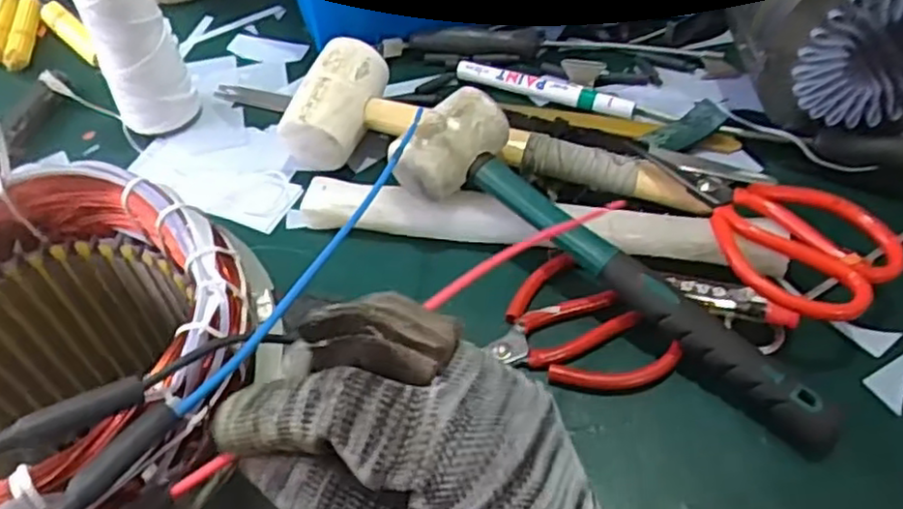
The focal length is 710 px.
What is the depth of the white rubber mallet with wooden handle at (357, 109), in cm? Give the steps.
Endpoints: (316, 57), (702, 215)
Real size ≈ 28.5 cm
Size in the image = √((702 − 316)² + (215 − 57)²) = 417 px
Depth = focal length × real size ÷ size in the image = 710 × 28.5 ÷ 417 = 48.5 cm
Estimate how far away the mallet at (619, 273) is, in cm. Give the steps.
Endpoints: (413, 137), (838, 423)
Real size ≈ 29.5 cm
Size in the image = √((838 − 413)² + (423 − 137)²) = 512 px
Depth = focal length × real size ÷ size in the image = 710 × 29.5 ÷ 512 = 40.9 cm
